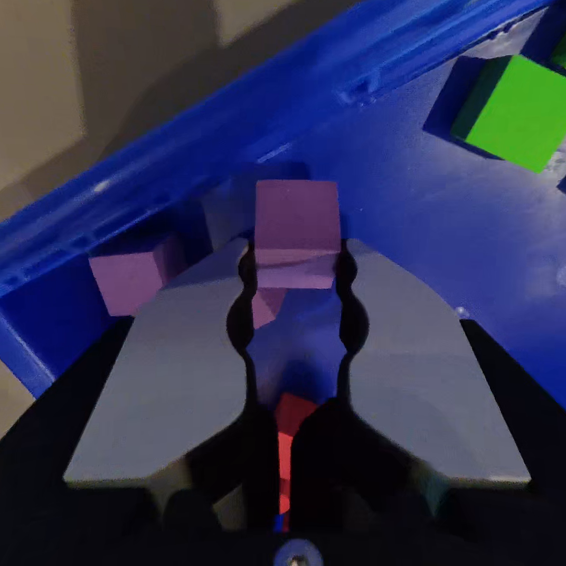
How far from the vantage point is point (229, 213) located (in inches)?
6.73

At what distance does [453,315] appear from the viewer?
0.309 ft

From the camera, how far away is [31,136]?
172mm

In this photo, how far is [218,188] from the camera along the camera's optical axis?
16.7cm

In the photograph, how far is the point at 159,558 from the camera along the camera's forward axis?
0.052 meters

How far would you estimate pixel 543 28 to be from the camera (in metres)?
0.128

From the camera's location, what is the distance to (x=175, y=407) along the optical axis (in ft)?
0.246

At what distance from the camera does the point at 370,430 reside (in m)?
0.070

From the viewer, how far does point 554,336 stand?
0.172 metres

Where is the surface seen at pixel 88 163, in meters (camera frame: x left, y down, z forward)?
(0.078, -0.048, 0.173)
